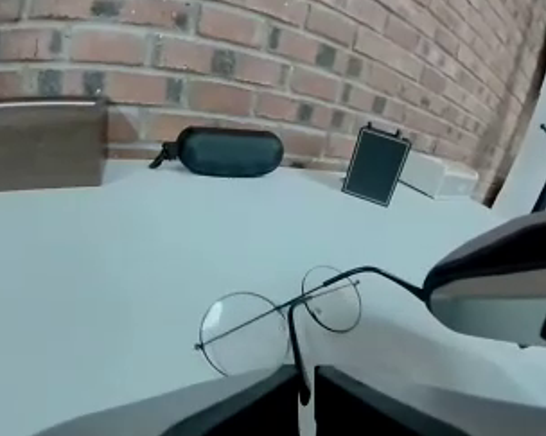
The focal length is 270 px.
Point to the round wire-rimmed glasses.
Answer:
(279,313)

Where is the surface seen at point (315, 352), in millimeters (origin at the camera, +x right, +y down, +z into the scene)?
(27, 91, 167)

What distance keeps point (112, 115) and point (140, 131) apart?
5.1 centimetres

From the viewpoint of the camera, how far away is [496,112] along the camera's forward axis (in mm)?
842

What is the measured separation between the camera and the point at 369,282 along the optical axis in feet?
0.81

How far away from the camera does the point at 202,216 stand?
29.8 cm

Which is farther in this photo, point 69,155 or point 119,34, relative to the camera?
point 119,34

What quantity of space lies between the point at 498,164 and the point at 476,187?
20.2 cm

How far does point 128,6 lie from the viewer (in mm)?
314

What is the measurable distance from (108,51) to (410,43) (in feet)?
2.03

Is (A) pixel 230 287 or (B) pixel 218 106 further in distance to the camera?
(B) pixel 218 106

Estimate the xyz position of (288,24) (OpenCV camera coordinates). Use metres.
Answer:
(0.019, -0.340, 0.421)

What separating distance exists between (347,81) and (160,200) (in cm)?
44.4

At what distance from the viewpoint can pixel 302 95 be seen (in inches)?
19.75

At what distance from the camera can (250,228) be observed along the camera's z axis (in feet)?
0.96

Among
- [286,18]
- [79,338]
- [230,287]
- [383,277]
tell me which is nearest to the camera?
[79,338]

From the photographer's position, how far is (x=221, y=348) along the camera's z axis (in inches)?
6.19

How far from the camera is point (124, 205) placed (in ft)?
0.93
